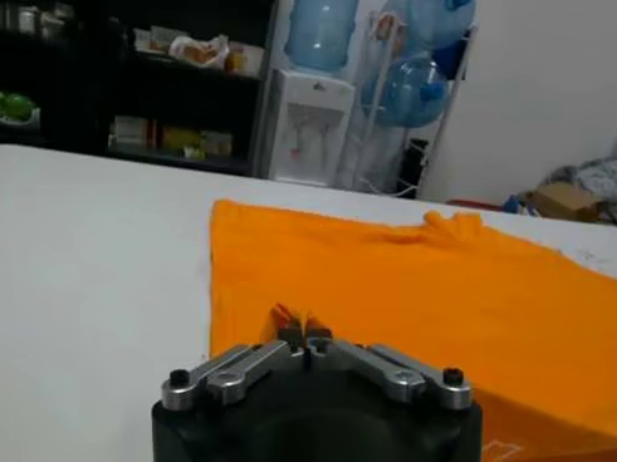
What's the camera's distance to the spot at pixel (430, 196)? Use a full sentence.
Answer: The distance from the camera to the spot at pixel (430, 196) is 2.40 meters.
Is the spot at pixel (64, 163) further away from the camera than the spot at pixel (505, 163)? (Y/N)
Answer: N.
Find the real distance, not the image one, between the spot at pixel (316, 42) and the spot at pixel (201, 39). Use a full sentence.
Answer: A straight line from the spot at pixel (316, 42) to the spot at pixel (201, 39) would be 0.52 meters long.
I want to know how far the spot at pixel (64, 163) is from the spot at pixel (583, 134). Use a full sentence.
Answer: The spot at pixel (64, 163) and the spot at pixel (583, 134) are 2.70 meters apart.
